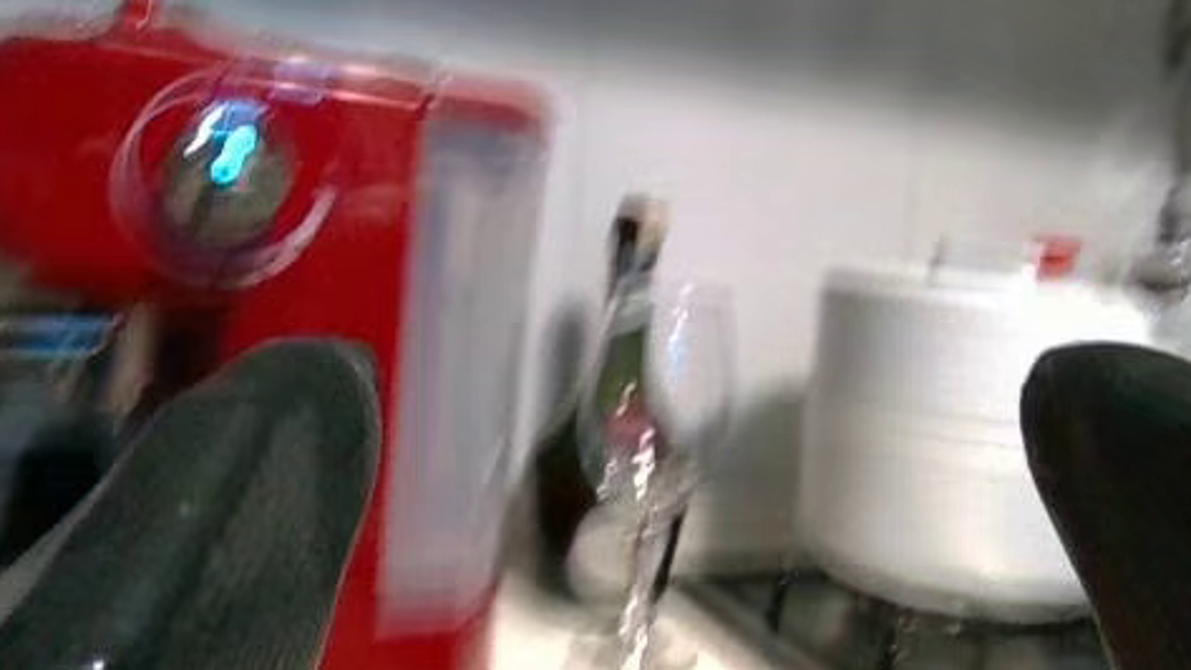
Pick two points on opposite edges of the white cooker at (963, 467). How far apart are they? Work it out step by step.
Physical size ≈ 17.4 cm
Opposite edges: (943, 610), (992, 271)
Apparent size = √((992 − 943)² + (610 − 271)²) = 343 px
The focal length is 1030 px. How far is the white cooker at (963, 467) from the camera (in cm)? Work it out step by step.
Depth = focal length × physical size ÷ apparent size = 1030 × 17.4 ÷ 343 = 52.3 cm
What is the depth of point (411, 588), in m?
0.42
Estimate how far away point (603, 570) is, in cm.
53.3
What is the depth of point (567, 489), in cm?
54.5
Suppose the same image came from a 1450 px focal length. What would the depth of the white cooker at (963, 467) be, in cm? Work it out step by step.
Depth = focal length × physical size ÷ apparent size = 1450 × 17.4 ÷ 343 = 73.6 cm
